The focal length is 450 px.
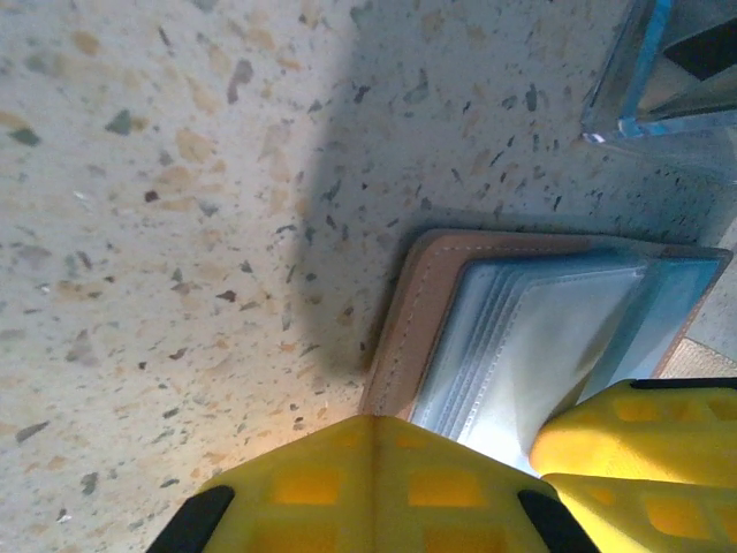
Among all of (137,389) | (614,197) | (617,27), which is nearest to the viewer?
(137,389)

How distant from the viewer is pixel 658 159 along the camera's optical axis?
12.0 cm

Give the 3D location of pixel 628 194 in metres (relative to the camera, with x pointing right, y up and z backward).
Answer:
(0.070, 0.022, -0.120)

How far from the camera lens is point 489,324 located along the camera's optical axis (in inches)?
3.56

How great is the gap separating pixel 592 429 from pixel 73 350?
12.5 centimetres

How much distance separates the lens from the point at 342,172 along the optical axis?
2.61 inches

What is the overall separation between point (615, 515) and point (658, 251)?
7.9cm

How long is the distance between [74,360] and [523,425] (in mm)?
108

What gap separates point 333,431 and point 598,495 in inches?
2.67

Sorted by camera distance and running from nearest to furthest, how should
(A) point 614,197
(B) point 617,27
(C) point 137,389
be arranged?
(C) point 137,389 → (B) point 617,27 → (A) point 614,197

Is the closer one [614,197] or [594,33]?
[594,33]

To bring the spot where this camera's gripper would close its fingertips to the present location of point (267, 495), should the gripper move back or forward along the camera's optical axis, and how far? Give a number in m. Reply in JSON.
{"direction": "back", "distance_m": 0.030}

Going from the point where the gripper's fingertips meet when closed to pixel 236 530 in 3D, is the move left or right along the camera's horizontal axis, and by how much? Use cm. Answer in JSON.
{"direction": "left", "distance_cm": 1.7}

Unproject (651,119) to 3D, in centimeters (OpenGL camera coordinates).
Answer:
(5.7, 3.2, -8.9)

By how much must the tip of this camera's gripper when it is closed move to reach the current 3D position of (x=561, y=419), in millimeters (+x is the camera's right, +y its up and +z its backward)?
(55, -8, -37)

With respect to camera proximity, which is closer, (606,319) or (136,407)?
(136,407)

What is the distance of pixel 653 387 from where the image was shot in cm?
13.6

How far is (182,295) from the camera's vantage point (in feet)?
0.201

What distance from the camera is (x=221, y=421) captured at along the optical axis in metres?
0.076

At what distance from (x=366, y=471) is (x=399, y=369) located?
0.025 metres

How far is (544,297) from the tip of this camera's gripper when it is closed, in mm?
47

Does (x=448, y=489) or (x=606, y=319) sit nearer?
(x=448, y=489)

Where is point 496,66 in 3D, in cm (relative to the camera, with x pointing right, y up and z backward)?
(2.1, 3.5, -7.3)

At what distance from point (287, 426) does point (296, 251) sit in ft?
0.123

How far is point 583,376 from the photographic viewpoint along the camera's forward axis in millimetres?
130

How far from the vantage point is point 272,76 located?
0.178ft

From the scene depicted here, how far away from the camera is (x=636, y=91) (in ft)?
0.295
